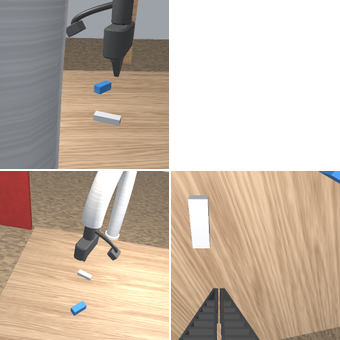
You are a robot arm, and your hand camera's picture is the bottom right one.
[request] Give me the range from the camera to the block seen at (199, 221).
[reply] Its depth is about 7.8 inches.
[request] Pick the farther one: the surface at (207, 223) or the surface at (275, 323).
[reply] The surface at (275, 323) sits farther back.
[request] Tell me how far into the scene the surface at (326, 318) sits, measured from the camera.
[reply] Maybe 15.4 inches.
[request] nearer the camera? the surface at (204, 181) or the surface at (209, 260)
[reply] The closer one is the surface at (204, 181).
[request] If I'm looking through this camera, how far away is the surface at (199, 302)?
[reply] That's 12.0 inches.
